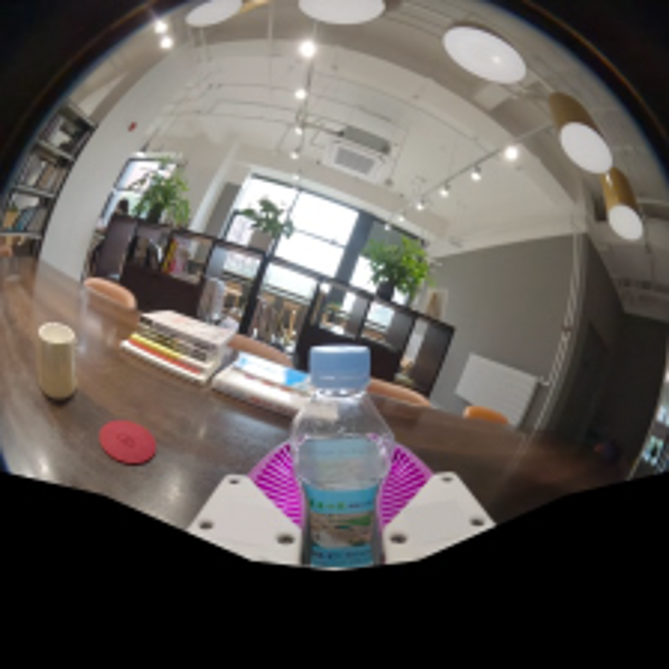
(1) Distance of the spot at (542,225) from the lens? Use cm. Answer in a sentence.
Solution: The camera sees the spot at (542,225) at a depth of 276.7 cm.
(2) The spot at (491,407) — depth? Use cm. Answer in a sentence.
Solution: In camera coordinates, the spot at (491,407) has a depth of 303.5 cm.
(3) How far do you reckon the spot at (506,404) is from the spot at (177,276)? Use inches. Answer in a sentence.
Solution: The distance separating the spot at (506,404) and the spot at (177,276) is roughly 148.5 in.
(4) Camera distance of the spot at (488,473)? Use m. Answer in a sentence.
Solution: The depth of the spot at (488,473) is 0.503 m.
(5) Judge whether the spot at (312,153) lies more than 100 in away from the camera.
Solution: Yes
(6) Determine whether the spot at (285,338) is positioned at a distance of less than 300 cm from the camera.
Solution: Yes
